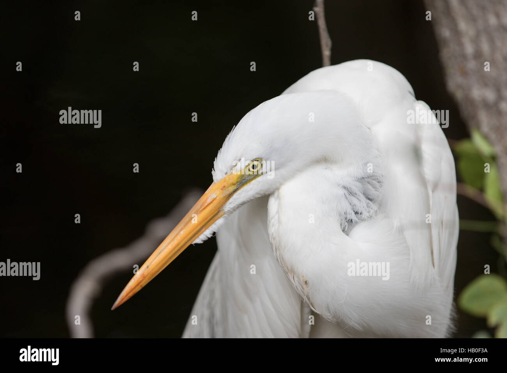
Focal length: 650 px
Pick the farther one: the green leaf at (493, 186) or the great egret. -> green leaf
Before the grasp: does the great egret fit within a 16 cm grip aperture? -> no
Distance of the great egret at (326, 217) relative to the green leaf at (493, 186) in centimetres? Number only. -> 17.7
